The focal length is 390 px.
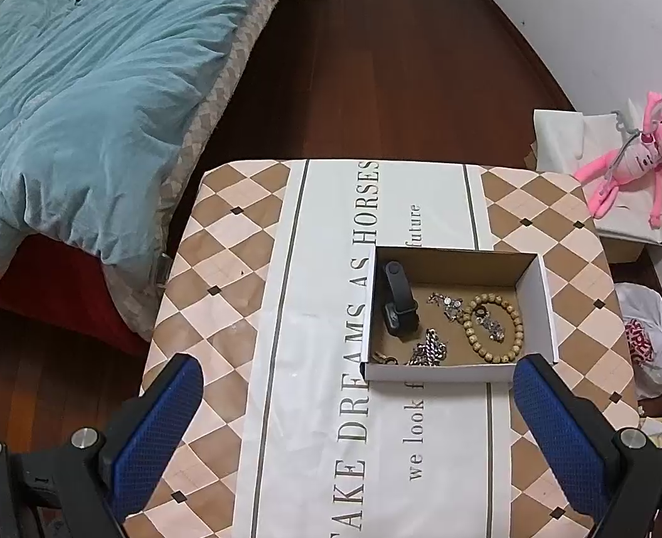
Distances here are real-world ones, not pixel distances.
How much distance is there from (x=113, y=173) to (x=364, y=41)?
1531 millimetres

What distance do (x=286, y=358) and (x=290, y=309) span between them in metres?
0.058

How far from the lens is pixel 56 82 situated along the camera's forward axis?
24.29 inches

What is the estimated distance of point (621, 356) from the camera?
1.170 ft

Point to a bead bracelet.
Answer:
(497,331)

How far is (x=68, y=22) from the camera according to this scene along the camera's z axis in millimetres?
886

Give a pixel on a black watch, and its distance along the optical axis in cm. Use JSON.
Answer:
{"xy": [398, 306], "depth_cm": 37.1}

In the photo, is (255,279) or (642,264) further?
(642,264)

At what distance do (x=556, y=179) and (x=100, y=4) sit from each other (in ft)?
4.771

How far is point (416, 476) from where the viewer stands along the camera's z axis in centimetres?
33.0

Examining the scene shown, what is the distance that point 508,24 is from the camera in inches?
60.95

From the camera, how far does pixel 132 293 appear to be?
20.22 inches

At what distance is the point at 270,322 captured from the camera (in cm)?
42.5

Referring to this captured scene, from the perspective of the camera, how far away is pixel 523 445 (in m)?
0.330

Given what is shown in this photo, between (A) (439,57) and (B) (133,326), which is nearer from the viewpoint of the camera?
(B) (133,326)

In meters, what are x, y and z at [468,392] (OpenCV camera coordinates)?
(0.140, 0.129, 0.367)

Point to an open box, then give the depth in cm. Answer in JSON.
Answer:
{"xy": [546, 306], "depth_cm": 33.2}

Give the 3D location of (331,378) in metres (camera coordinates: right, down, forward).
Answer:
(-0.001, 0.114, 0.388)

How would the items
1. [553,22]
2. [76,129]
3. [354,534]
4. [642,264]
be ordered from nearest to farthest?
[354,534] → [76,129] → [642,264] → [553,22]

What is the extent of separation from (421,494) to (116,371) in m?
0.838
